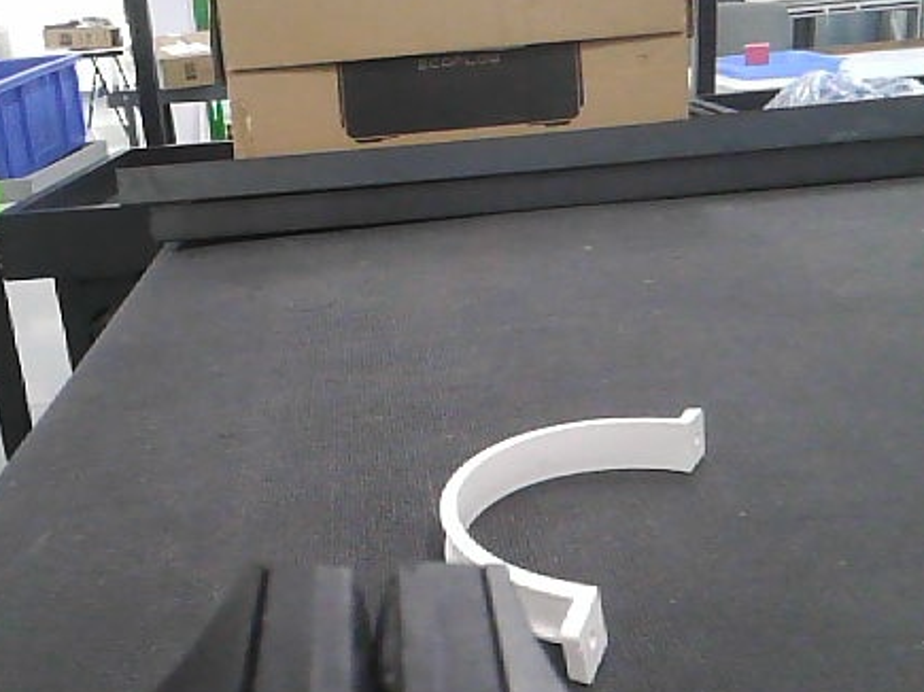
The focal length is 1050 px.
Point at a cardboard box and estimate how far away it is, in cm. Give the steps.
Position in the image: (532, 20)
Endpoints: (219, 49), (686, 6)
Apparent size = sqrt((686 - 219)^2 + (49 - 6)^2) = 469 px
Physical size: about 46.0 cm
Depth = focal length * physical size / apparent size = 1050 * 46.0 / 469 = 103.0 cm
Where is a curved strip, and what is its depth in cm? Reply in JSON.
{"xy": [563, 614], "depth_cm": 37.0}
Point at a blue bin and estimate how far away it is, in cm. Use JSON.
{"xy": [11, 111], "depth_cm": 165.3}
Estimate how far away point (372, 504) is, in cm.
50.0
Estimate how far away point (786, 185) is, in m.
1.057
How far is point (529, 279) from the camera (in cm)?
83.1
